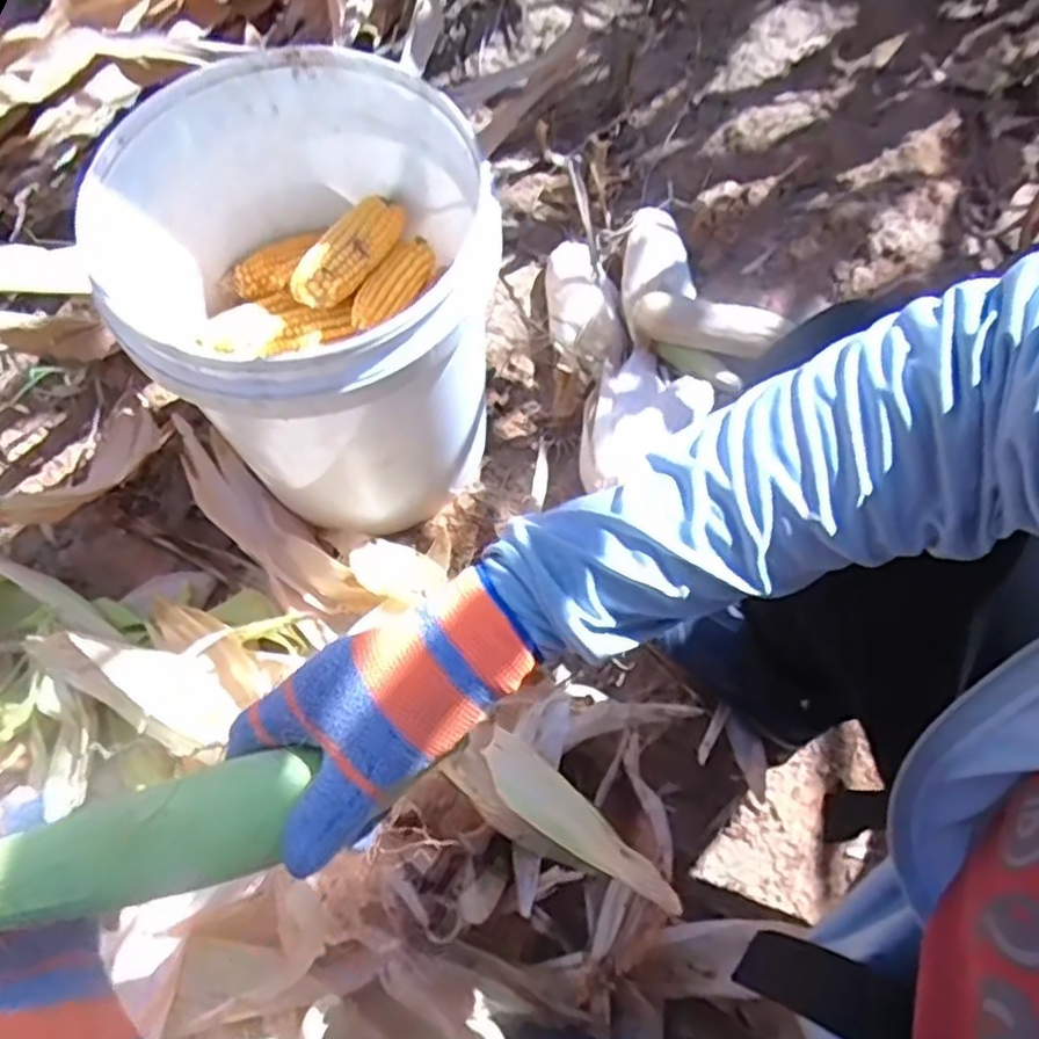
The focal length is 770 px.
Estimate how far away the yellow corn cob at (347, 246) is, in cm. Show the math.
Edges: (396, 202), (299, 303)
Real span ≈ 11.9 cm
Span in the image = √((396 − 299)² + (303 − 202)²) = 140 px
Distance = focal length × real span / span in the image = 770 × 11.9 / 140 = 65.5 cm
